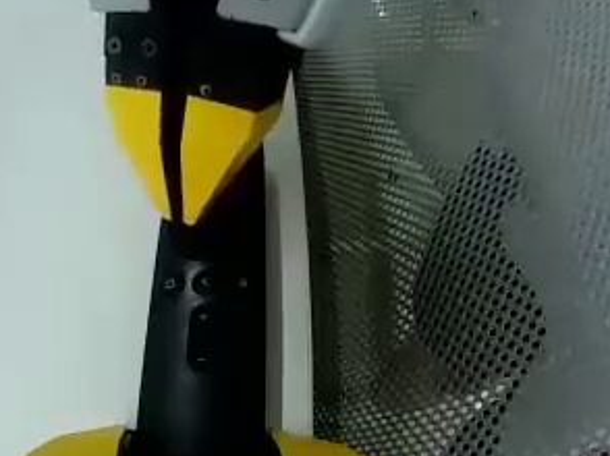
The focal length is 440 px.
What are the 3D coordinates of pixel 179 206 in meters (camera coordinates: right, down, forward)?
(-0.042, -0.007, 0.142)

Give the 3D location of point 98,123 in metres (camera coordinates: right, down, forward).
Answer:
(-0.096, -0.050, 0.186)

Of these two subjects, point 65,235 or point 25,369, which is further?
point 65,235

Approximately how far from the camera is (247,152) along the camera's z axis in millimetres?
124

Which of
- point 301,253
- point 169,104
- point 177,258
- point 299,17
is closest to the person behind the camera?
point 299,17

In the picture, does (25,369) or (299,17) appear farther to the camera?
(25,369)

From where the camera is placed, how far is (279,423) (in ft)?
0.430

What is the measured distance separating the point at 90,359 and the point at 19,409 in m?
0.032

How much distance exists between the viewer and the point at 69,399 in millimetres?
122

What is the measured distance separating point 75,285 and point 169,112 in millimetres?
74

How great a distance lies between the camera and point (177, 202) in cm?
14.1

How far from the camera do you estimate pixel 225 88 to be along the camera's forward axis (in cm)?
11.2

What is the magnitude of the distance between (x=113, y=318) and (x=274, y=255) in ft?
0.208

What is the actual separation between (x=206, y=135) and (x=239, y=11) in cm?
3.6

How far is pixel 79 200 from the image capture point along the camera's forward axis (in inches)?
6.39

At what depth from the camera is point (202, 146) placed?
121 mm

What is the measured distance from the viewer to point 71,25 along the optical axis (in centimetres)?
22.7

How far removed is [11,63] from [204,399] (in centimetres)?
22.1

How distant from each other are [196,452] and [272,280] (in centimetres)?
6.7

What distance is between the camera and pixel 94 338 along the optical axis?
135 millimetres

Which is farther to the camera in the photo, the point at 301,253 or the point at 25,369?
the point at 301,253

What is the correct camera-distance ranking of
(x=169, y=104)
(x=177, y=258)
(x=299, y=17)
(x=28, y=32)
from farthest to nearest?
(x=28, y=32) → (x=177, y=258) → (x=169, y=104) → (x=299, y=17)

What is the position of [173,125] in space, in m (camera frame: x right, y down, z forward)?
(-0.039, -0.031, 0.125)
